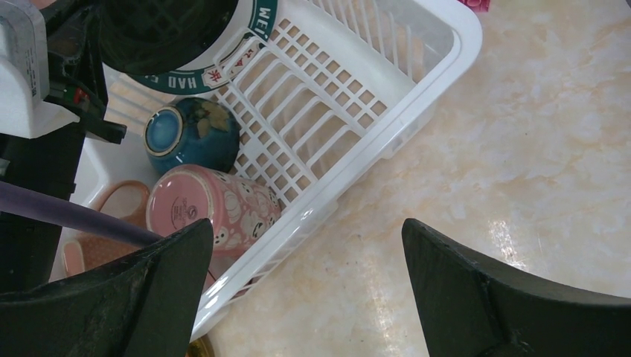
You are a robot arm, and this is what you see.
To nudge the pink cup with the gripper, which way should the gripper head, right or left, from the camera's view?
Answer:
left
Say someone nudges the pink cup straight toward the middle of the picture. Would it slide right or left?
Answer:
right
